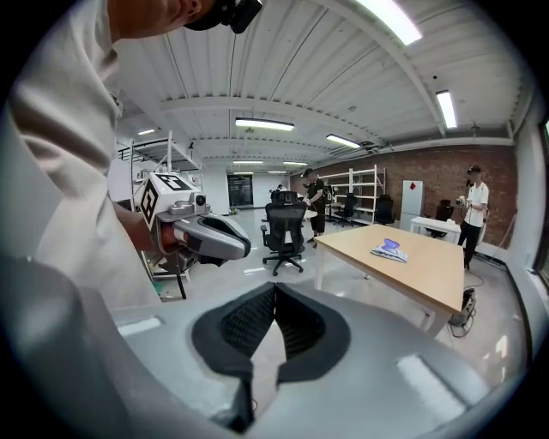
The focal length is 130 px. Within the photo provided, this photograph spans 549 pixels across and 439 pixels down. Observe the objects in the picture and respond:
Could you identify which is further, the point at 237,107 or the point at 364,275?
the point at 237,107

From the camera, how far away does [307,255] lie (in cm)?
243.7

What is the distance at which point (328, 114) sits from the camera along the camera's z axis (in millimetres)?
2445

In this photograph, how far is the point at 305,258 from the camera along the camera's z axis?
2.33 m

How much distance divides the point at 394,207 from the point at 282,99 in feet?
15.23

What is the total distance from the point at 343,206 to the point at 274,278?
4430mm

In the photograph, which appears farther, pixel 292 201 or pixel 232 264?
pixel 232 264

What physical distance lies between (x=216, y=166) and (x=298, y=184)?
3904 mm

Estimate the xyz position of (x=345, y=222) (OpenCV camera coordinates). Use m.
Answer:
(2.854, 0.186, 4.960)

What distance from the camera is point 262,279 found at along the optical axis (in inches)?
70.21

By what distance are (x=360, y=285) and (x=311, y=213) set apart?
1535 mm

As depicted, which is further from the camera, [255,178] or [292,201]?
[255,178]

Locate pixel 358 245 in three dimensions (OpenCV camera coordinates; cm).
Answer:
(63.9, 21.4, 88.6)

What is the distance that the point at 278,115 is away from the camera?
2.60m

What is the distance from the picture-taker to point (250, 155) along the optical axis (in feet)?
18.22

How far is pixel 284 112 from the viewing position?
2209mm

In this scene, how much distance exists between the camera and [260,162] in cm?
529.9

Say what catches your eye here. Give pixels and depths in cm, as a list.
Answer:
- pack (390,249): 66.8 cm
